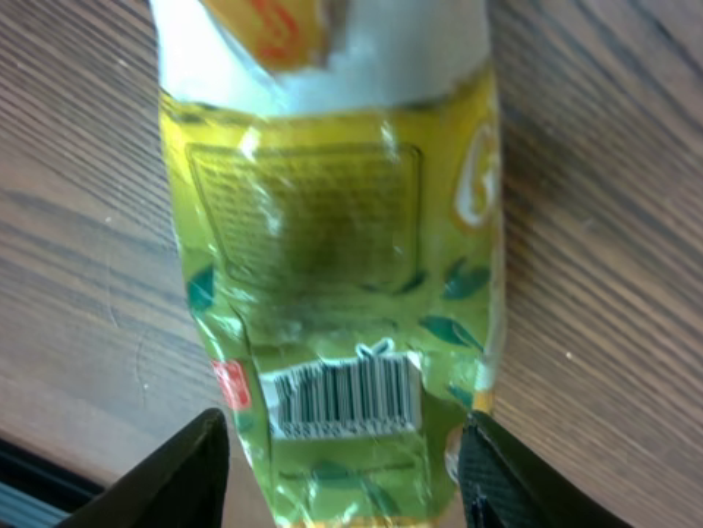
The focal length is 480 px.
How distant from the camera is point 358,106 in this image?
0.233 feet

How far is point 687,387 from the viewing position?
137 mm

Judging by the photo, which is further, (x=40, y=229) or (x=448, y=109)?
(x=40, y=229)

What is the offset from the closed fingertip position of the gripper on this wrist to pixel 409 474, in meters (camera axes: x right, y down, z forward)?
(0.014, 0.010, 0.006)

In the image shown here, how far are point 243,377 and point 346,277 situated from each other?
29 mm

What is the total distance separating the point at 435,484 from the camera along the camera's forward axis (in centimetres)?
10.2

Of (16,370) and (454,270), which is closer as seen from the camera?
(454,270)

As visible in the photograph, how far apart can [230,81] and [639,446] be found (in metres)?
0.166

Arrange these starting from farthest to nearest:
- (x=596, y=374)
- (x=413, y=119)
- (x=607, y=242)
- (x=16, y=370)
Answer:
(x=16, y=370) > (x=596, y=374) > (x=607, y=242) > (x=413, y=119)

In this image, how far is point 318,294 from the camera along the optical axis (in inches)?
3.33

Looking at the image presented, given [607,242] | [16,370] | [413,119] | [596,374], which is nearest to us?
[413,119]

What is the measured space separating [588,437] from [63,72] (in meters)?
0.188

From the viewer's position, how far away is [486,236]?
8.7 centimetres

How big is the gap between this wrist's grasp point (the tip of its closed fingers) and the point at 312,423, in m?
0.006

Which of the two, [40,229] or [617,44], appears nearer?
[617,44]

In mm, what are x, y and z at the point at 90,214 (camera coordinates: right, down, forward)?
(-80, -15, 142)

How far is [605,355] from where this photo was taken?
13.6 centimetres

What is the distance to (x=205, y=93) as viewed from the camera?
71mm

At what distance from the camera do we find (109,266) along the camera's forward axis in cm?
15.5

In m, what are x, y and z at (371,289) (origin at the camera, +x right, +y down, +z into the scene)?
(0.003, 0.005, 0.085)

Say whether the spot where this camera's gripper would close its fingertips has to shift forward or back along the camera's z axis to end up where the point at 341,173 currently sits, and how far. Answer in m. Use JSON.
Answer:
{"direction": "back", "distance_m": 0.020}

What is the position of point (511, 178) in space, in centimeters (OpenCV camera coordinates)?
(3.7, -2.0, 10.9)

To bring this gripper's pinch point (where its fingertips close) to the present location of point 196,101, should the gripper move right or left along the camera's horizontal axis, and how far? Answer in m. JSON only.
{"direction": "left", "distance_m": 0.021}

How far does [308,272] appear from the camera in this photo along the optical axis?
0.270 feet

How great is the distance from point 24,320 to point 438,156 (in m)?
0.183

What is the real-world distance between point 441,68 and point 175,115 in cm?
4.2

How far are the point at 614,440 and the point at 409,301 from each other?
4.55 inches
